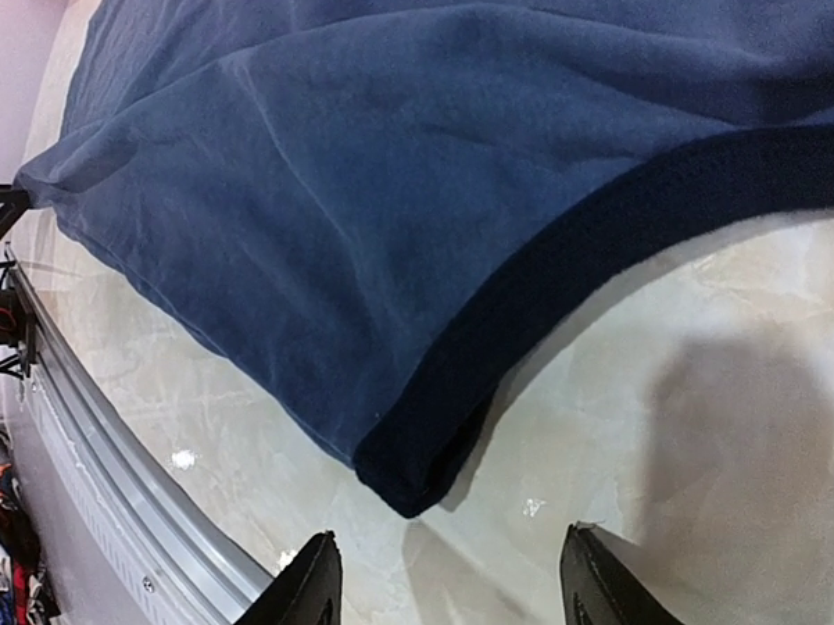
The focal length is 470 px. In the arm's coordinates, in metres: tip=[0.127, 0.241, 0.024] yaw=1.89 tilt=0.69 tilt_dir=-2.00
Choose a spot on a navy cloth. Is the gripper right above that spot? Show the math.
Navy cloth: pixel (368, 182)
Where the gripper would land: (485, 529)
Offset right in the image ≈ -0.024 m
Offset up in the image ≈ 0.085 m
Image right, in the arm's axes = (cos(yaw), sin(yaw)) = (cos(1.89), sin(1.89)) = (-0.314, 0.949)
Image up, in the arm's axes = (-sin(yaw), cos(yaw)) = (-0.949, -0.314)
Move = offset right * image right + offset up * image up = -0.024 * (-0.314, 0.949) + 0.085 * (-0.949, -0.314) = (-0.073, -0.049) m
Goal = tip + move = (0.127, 0.241) + (-0.073, -0.049) = (0.054, 0.192) m
Length of the move = sqrt((-0.073)^2 + (-0.049)^2) = 0.088 m
Lined up (within 0.02 m)? 0.088 >= 0.02, so no
